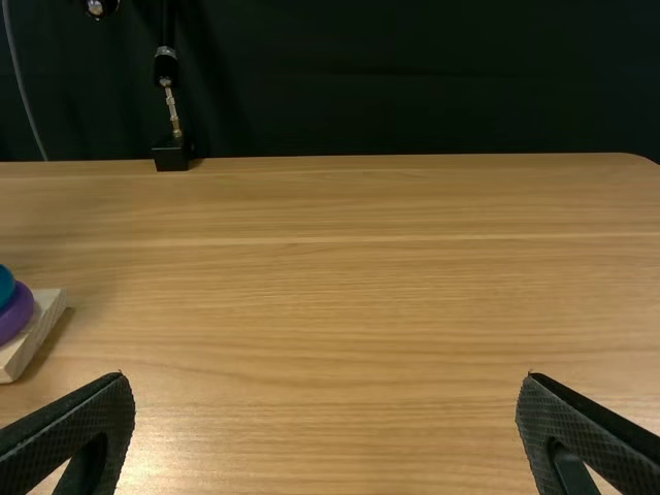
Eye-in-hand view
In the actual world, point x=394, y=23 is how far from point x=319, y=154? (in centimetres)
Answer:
23.4cm
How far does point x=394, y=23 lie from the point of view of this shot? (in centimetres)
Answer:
59.5cm
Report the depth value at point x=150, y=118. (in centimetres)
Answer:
67.7cm
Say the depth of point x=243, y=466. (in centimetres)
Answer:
22.7cm
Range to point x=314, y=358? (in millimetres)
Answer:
291mm
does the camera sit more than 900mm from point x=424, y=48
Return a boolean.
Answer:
False
